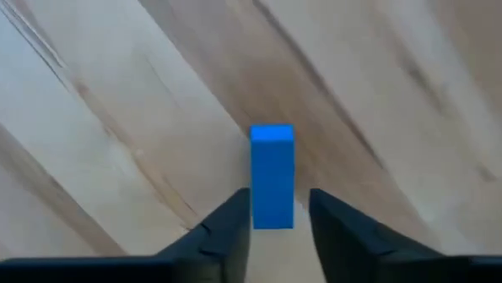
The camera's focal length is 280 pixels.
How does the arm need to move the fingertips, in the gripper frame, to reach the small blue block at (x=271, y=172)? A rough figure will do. Head 5 mm left, 11 mm up and 0 mm forward.
